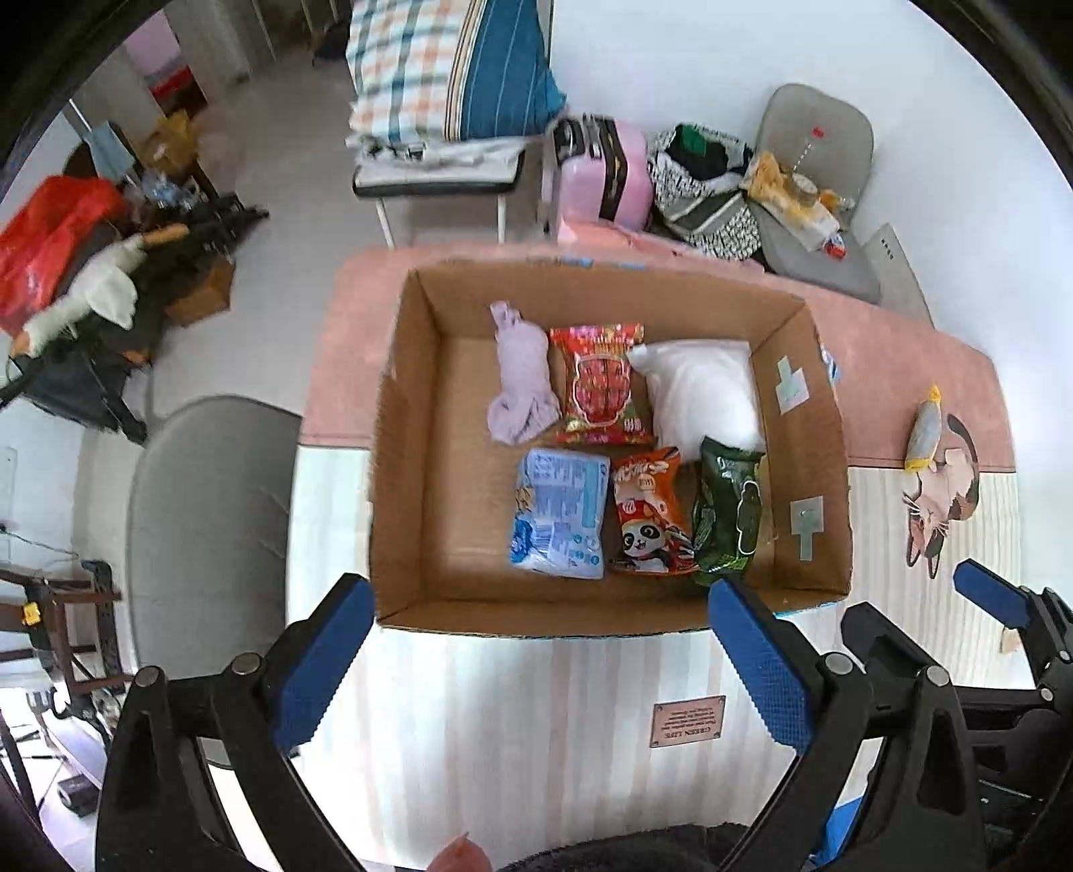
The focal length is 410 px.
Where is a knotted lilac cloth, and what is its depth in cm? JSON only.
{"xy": [519, 376], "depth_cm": 31.3}
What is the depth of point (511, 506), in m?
0.327
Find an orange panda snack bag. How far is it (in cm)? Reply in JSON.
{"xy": [647, 514], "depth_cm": 28.7}
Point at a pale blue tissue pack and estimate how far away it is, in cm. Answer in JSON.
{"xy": [560, 514], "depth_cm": 29.0}
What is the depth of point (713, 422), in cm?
29.2
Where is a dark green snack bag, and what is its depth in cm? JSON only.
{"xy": [731, 514], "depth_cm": 27.9}
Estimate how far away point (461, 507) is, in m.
0.325
